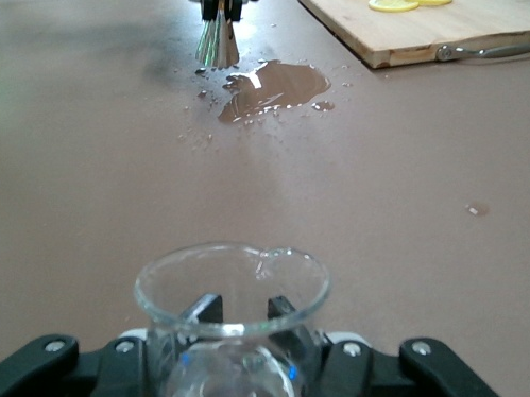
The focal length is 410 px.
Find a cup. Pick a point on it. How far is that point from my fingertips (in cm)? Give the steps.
Where the fingertips would meet: pixel (248, 312), depth ~ 16.4 cm
Cup: pixel (232, 307), depth ~ 16.0 cm
Ahead = object depth - fingertip depth = 16.0 - 16.4 = -0.4 cm
Right of the fingertips ~ -0.6 cm
Down from the fingertips ~ -0.3 cm
Distance = sqrt(ahead**2 + right**2 + down**2) = sqrt((-0.4)**2 + (-0.6)**2 + (-0.3)**2) = 0.8 cm
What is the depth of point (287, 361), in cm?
10.4
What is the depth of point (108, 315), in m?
0.172
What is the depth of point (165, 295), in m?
0.168
